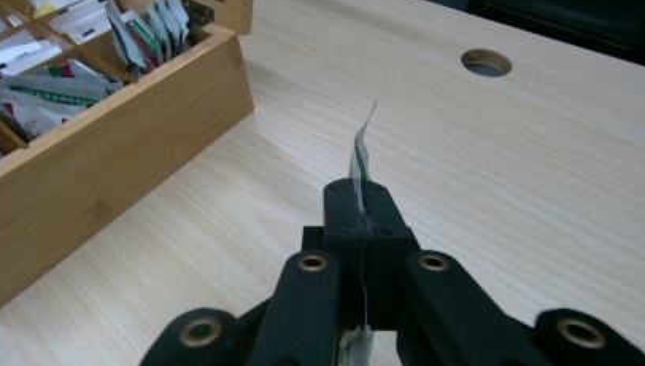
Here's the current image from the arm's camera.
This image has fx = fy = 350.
[request] Looking at this photo, is point x=633, y=132 farther from the camera than point x=456, y=221?
a. Yes b. No
[reply] a. Yes
[request] How far apart are point x=456, y=221 and point x=633, y=132 in real space, point to point?
a. 7.4 in b. 14.1 in
[reply] a. 7.4 in
[request] what depth is point x=486, y=77 at
a. 25.5 in b. 6.9 in c. 13.3 in
[reply] c. 13.3 in
[request] Say the depth of point x=480, y=86.
a. 13.0 in b. 21.2 in
[reply] a. 13.0 in
[request] For point x=293, y=10 and point x=229, y=113, whose distance to the camera is larger?
a. point x=293, y=10 b. point x=229, y=113
[reply] a. point x=293, y=10
[request] Range to point x=429, y=132?
a. 5.9 in b. 11.5 in c. 22.5 in
[reply] b. 11.5 in
[request] Measure point x=480, y=86 to point x=293, y=10, straight line.
a. 9.6 in b. 6.5 in
[reply] a. 9.6 in
